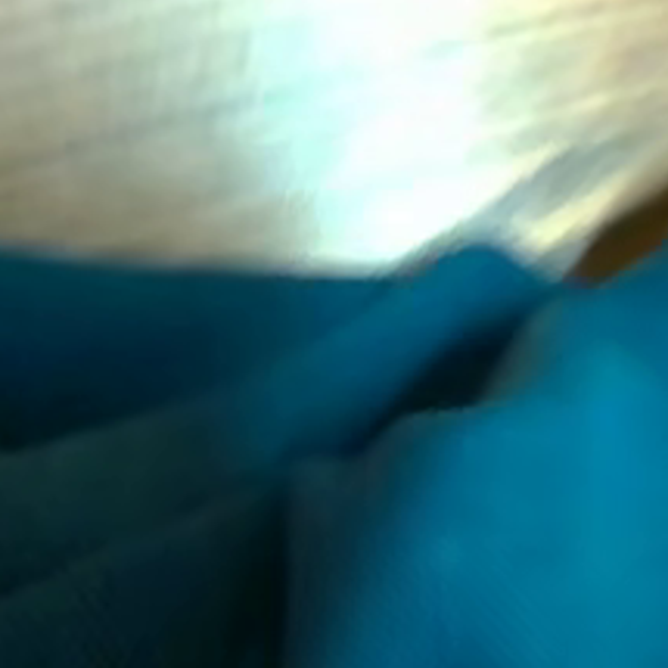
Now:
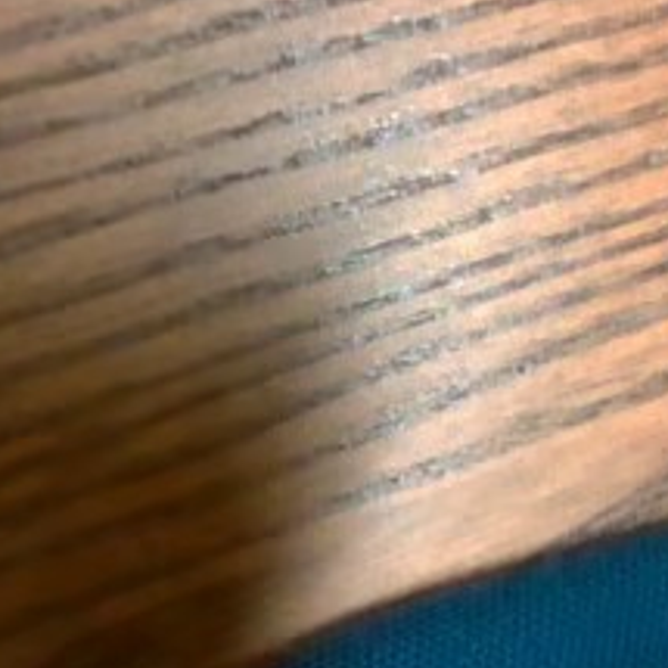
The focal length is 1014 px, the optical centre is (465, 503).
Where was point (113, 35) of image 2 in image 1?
out of view
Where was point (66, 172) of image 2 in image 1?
out of view
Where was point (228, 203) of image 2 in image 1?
out of view
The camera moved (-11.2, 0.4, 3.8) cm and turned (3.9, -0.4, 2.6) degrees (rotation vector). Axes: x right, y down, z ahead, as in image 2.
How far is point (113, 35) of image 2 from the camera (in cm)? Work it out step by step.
In image 1: out of view, so can't triangulate
Depth by eye ≈ 9.1 cm
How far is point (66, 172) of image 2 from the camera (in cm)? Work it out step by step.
In image 1: out of view, so can't triangulate
Depth by eye ≈ 9.2 cm
